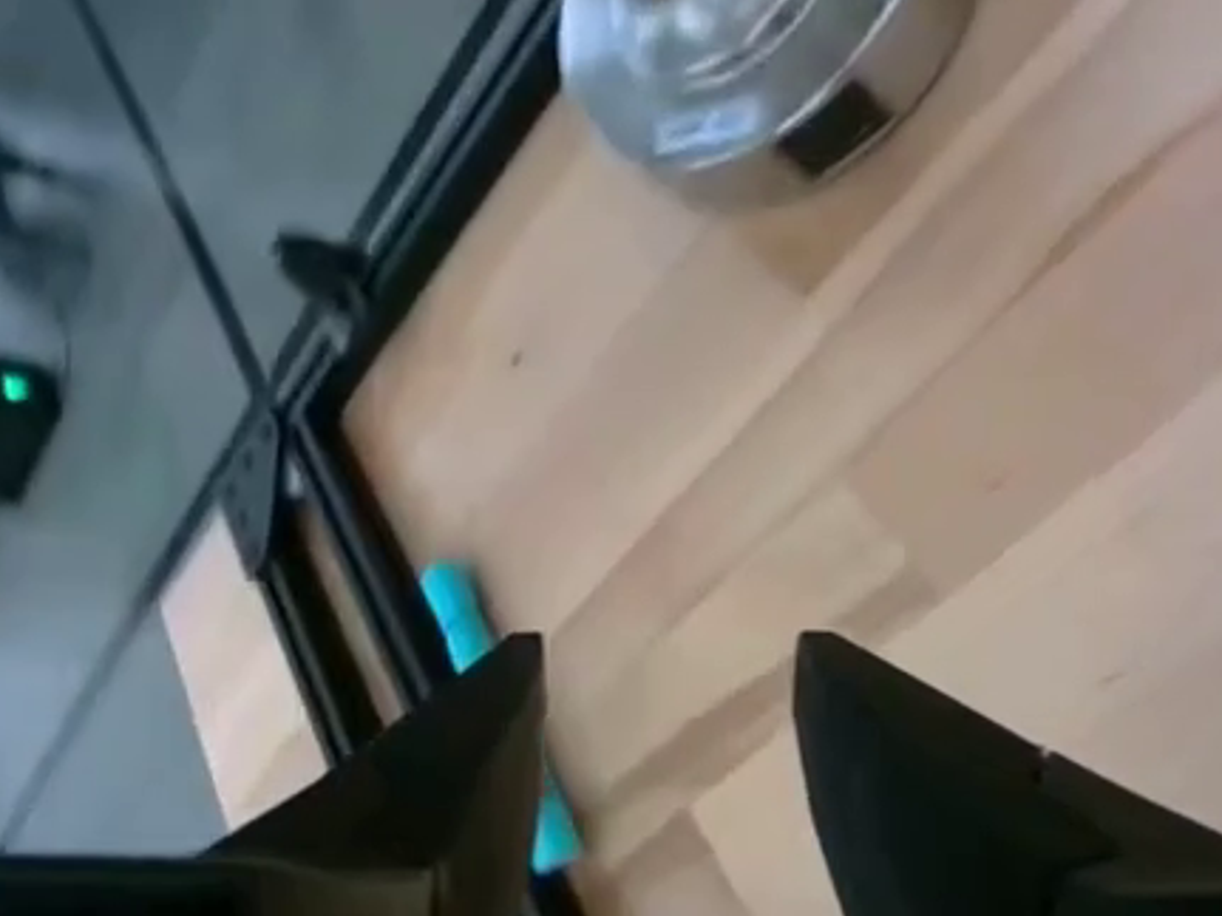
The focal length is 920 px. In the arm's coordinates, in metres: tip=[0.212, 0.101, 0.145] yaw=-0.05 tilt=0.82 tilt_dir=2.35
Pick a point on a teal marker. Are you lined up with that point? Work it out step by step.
Teal marker: pixel (446, 582)
Where the gripper would land, going straight down: (1018, 669)
Error right in the image ≈ -0.224 m
Error up in the image ≈ 0.037 m
Image right, in the arm's axes = (cos(yaw), sin(yaw)) = (cos(-0.05), sin(-0.05)) = (0.999, -0.050)
Image up, in the arm's axes = (-sin(yaw), cos(yaw)) = (0.050, 0.999)
Move = error right × image right + error up × image up = -0.224 × (0.999, -0.050) + 0.037 × (0.050, 0.999) = (-0.222, 0.048) m
Goal = tip + move = (0.212, 0.101) + (-0.222, 0.048) = (-0.010, 0.149) m
Distance to move = √((-0.222)² + 0.048²) = 0.227 m
Lined up (within 0.02 m)? 0.227 ≥ 0.02, so no
